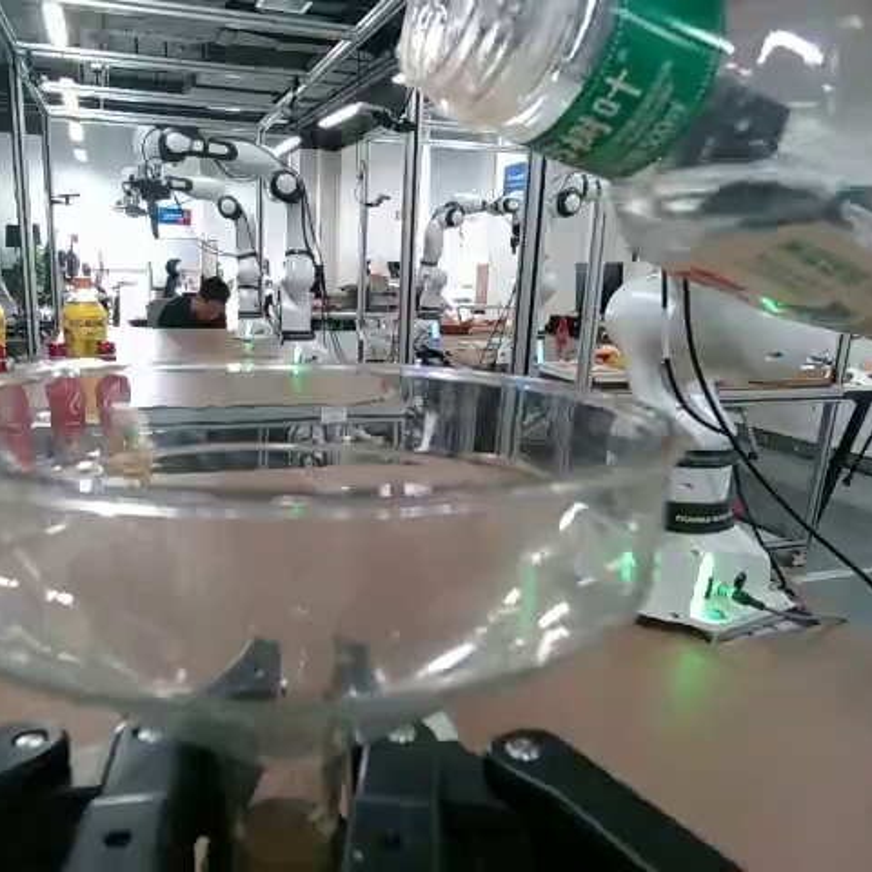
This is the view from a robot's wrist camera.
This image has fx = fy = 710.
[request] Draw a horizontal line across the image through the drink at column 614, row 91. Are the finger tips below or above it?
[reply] below
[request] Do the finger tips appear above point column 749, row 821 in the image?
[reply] yes
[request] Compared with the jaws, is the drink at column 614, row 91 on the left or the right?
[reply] right
